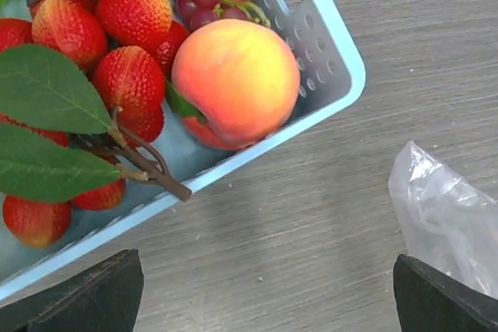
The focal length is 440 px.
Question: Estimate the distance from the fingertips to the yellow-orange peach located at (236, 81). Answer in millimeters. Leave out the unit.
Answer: 123

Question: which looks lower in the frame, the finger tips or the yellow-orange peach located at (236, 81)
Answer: the finger tips

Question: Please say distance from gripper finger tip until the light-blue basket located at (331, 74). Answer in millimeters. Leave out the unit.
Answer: 152

